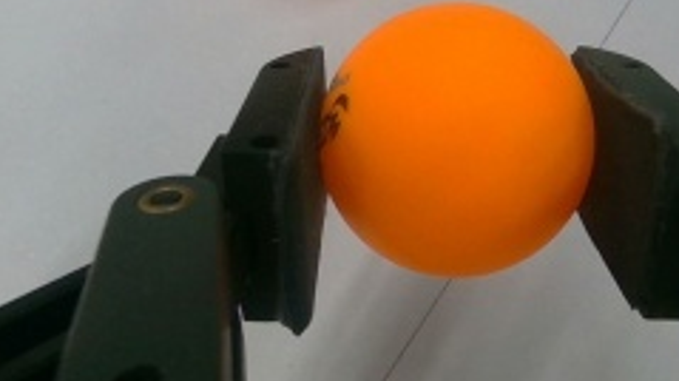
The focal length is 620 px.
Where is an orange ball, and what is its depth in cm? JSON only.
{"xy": [455, 115], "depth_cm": 8.6}
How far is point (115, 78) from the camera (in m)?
0.17
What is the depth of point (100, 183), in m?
0.15
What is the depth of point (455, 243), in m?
0.09
